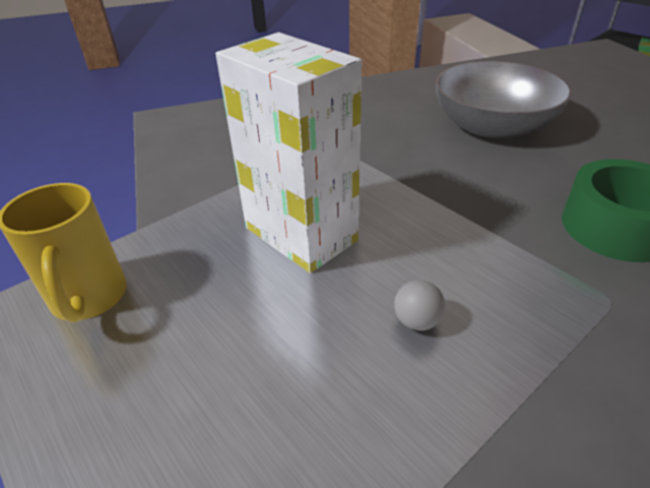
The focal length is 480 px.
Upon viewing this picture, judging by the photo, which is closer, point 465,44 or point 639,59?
point 639,59

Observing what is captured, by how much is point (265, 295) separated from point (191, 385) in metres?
0.10

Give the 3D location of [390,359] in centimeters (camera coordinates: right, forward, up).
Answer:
(5.0, 36.8, -8.8)

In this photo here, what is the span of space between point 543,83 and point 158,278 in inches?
21.76

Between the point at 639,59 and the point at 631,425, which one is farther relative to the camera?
the point at 639,59

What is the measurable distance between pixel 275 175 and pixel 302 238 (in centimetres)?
6.0

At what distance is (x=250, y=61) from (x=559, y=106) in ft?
1.27

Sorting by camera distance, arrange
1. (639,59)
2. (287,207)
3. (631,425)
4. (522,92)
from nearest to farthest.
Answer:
1. (631,425)
2. (287,207)
3. (522,92)
4. (639,59)

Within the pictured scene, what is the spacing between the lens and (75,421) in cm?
33.7

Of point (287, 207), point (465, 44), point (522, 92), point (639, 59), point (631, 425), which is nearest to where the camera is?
point (631, 425)

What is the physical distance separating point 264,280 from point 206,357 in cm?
9.2

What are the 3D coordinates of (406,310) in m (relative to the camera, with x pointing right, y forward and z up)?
(0.063, 0.368, -0.051)

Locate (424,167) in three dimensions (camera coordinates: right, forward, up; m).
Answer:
(0.119, 0.576, 0.092)

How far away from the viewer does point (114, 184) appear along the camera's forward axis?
1.99 metres

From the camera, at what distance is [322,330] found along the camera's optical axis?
0.39 m

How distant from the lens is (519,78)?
67.2 centimetres

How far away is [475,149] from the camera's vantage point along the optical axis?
60.4 cm

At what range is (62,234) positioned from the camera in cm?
35.5

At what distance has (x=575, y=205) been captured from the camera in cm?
46.0

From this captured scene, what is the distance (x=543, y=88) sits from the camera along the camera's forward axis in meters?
0.65

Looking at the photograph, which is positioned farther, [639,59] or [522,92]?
[639,59]

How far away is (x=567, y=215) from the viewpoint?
47.7 cm

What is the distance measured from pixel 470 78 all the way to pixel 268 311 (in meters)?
0.48
